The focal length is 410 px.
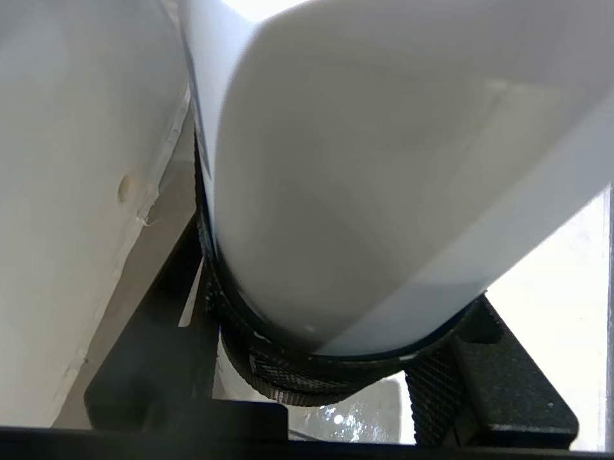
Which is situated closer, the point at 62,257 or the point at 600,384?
the point at 62,257

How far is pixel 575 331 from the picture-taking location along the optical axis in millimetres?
275

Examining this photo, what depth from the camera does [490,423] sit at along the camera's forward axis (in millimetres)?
70

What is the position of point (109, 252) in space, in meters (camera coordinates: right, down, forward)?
(-0.114, 0.013, 0.226)

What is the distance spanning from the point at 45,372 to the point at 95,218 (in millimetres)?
82

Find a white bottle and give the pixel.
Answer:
(402, 191)

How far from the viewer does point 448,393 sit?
82 mm

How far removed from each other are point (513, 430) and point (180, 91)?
0.266 metres

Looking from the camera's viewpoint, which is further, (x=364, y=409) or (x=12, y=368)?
(x=364, y=409)

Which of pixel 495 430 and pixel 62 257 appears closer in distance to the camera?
pixel 495 430

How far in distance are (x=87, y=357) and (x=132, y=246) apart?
2.66 inches

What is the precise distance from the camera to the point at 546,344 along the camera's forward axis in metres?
0.269

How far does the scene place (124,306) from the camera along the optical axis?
9.10 inches

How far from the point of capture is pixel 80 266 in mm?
207

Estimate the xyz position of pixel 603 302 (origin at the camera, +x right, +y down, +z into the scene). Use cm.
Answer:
(19.4, 4.8, 28.6)

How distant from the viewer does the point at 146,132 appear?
243 mm

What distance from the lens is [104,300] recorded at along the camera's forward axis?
0.750ft

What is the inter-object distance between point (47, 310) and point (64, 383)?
0.047 meters
